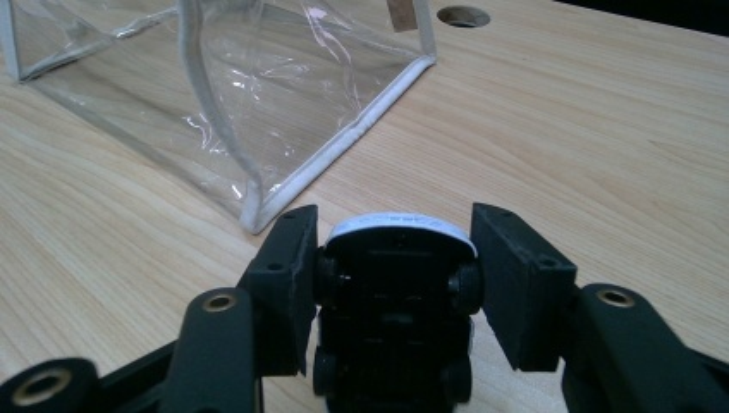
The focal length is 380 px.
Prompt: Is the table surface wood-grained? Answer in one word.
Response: Yes

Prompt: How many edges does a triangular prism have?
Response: Nine edges

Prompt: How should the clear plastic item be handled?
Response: Gently, by its edging.

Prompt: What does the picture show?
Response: A black gripper holds a small toy car with its dark underside facing the camera, above a wood-grain table with a clear plastic item with pale edging on it.

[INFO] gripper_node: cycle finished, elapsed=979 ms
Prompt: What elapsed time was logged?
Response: 979 ms

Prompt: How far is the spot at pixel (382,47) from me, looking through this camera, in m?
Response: Approx. 0.304 m.

